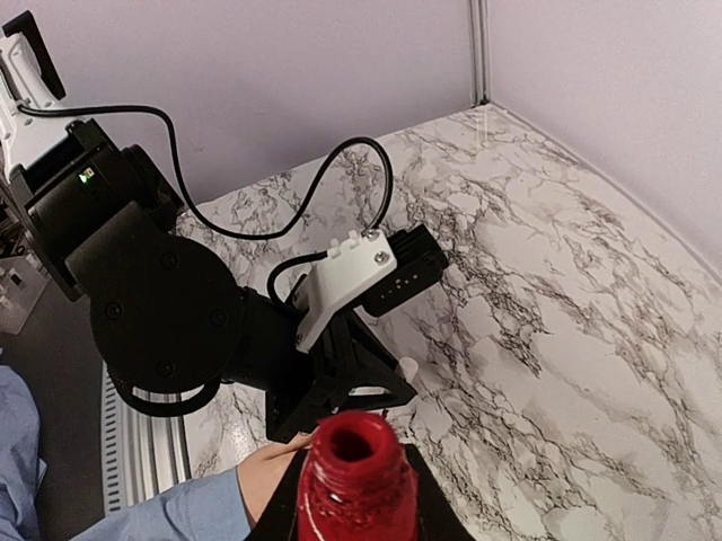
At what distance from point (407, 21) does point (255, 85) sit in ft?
1.082

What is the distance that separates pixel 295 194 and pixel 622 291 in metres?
0.531

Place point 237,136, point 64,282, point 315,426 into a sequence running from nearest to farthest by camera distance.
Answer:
1. point 64,282
2. point 315,426
3. point 237,136

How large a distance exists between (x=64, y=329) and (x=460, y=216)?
0.690 metres

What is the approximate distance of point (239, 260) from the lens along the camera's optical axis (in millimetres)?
578

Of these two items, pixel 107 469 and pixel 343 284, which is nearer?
pixel 343 284

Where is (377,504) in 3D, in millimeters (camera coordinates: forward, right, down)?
(63, 5, 44)

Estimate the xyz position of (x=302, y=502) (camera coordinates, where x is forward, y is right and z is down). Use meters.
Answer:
(0.066, -0.009, 0.046)

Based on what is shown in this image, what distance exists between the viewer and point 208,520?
28.5cm

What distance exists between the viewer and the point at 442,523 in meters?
0.061

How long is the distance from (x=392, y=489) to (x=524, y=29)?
79.9 centimetres

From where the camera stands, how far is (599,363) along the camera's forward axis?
1.162 feet

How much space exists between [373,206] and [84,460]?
0.560 m

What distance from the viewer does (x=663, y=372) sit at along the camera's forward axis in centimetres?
32.2

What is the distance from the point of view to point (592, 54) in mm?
481

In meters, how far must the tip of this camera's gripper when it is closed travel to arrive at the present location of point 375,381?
0.144

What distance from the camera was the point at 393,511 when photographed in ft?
0.211

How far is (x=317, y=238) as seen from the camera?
1.886 feet

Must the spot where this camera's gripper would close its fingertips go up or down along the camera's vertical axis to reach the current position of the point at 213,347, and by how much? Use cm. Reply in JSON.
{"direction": "up", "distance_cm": 2.3}

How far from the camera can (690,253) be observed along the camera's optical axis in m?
0.412

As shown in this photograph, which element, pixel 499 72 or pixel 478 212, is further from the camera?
pixel 499 72

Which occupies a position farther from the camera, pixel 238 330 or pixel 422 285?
pixel 422 285

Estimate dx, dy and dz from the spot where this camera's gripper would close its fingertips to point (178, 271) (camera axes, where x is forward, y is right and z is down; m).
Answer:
(0.035, -0.062, -0.050)

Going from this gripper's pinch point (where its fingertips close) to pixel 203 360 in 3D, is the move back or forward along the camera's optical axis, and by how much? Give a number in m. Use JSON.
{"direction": "forward", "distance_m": 0.037}

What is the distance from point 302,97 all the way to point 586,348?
2.120ft

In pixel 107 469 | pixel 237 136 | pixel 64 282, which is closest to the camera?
pixel 64 282

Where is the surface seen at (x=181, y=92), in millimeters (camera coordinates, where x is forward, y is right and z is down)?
(615, -310, -317)
